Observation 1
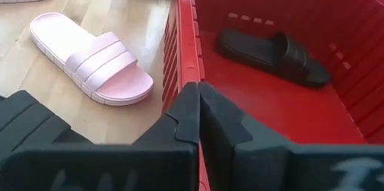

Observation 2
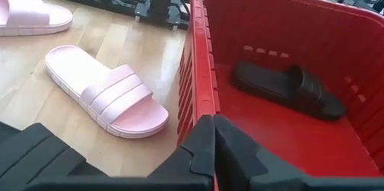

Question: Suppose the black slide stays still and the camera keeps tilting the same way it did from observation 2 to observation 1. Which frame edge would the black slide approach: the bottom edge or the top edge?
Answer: the top edge

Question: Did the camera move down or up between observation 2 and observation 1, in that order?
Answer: down

